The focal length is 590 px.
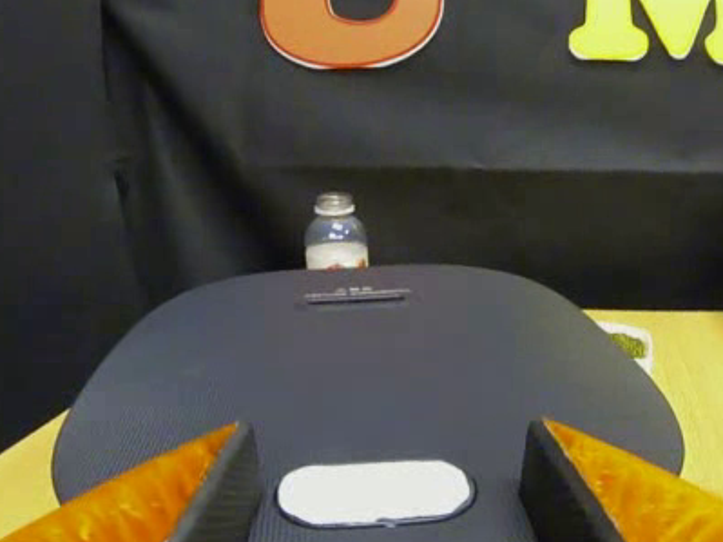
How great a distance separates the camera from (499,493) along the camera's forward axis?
0.136 metres

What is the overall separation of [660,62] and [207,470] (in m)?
0.813

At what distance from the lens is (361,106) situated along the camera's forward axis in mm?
787

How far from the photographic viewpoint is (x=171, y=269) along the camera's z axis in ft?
3.114

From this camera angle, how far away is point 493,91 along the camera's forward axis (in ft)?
2.446

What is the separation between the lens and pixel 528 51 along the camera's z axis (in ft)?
2.365

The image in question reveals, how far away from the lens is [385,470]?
5.75 inches

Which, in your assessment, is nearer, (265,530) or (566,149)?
(265,530)

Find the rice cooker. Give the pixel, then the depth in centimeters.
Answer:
(365, 421), 17.1 centimeters

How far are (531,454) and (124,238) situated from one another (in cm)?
88.3

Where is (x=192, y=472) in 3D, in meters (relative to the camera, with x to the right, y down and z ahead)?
(-0.040, 0.055, 0.126)

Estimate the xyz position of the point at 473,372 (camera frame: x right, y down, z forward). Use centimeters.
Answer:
(3.8, 4.1, 19.6)

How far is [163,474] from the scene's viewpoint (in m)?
0.124

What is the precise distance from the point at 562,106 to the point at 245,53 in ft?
1.559

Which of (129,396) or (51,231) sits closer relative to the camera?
(129,396)

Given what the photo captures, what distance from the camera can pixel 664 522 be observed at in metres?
0.093

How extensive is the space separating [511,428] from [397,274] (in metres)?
0.135

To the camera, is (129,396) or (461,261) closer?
(129,396)
